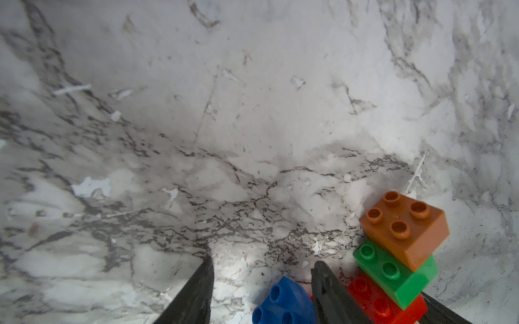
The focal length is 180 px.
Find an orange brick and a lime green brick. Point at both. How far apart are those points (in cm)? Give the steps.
Orange brick: at (406, 226), depth ≈ 10.1 cm
Lime green brick: at (402, 284), depth ≈ 10.0 cm
Gap in the image plane ≈ 3.0 cm
Depth gap = 10.1 − 10.0 = 0.1 cm
Straight-line distance = √(gap in the image plane² + depth gap²) = √(3.0² + 0.1²) = 3.0 cm
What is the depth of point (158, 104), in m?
0.075
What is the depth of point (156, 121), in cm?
7.6
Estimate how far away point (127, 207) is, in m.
0.079
